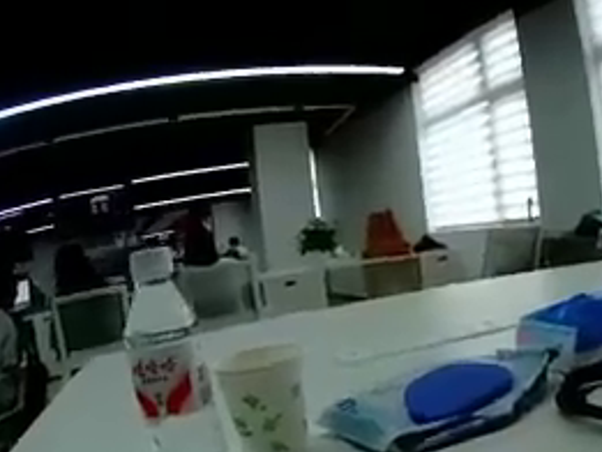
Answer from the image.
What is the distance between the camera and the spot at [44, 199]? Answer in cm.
Maybe 527.9 cm.

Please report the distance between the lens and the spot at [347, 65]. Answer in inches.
Estimated at 196.4 in.

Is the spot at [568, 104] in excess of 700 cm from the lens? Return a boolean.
false

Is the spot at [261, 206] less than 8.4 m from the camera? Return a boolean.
true

